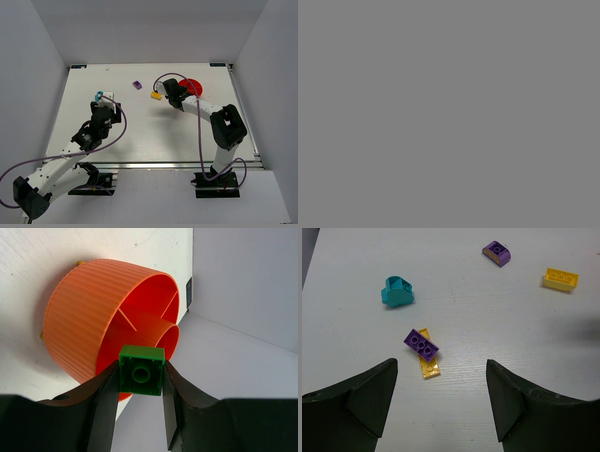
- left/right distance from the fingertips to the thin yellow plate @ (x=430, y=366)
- 0.028 m to the left
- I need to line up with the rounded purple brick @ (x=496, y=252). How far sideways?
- 0.115 m to the right
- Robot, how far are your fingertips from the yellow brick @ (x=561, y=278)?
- 0.369 m
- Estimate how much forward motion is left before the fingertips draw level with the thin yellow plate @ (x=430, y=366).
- 0.100 m
